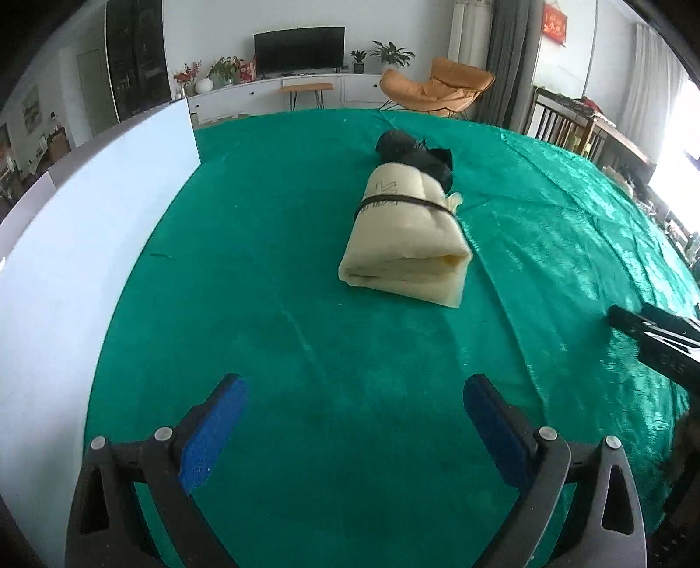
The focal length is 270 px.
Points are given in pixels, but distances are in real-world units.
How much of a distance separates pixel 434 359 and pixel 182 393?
0.132 metres

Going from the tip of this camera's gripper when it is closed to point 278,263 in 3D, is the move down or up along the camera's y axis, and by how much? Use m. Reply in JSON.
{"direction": "up", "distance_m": 0.058}

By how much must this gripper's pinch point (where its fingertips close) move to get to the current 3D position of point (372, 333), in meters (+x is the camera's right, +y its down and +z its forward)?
(0.010, -0.017, 0.010)

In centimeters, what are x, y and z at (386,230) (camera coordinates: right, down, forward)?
(1.8, -3.8, 14.3)

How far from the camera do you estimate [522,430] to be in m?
0.065

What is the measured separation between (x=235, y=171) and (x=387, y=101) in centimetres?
255.2

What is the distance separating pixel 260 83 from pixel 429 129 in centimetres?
243.1

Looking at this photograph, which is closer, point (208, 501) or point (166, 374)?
point (208, 501)

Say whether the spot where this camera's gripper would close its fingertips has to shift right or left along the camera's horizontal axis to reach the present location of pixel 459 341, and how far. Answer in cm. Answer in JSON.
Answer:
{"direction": "right", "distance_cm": 5.8}

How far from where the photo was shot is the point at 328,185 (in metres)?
0.232

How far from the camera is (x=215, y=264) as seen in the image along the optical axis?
0.168 metres

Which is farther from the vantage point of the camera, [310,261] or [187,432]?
[310,261]

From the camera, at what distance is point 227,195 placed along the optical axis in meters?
0.224

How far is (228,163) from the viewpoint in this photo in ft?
0.895

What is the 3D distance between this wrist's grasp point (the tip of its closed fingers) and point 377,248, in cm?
6.4

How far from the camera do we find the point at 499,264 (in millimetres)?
176

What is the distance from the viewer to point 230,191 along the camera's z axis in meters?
0.228

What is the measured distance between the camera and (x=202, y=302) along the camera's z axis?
14.8 centimetres

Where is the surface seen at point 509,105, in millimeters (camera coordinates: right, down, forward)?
(1380, -1722, 1616)

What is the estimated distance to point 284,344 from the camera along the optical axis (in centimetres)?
13.4

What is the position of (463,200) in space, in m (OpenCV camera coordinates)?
(0.104, -0.094, 0.227)

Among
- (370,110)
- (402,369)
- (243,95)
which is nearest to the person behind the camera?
(402,369)

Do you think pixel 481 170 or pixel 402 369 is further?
pixel 481 170

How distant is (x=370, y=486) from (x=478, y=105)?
2.906m

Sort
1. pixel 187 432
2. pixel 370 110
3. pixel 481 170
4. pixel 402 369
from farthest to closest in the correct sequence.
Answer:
1. pixel 370 110
2. pixel 481 170
3. pixel 402 369
4. pixel 187 432

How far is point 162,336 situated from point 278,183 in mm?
174

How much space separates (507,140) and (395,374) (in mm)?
537
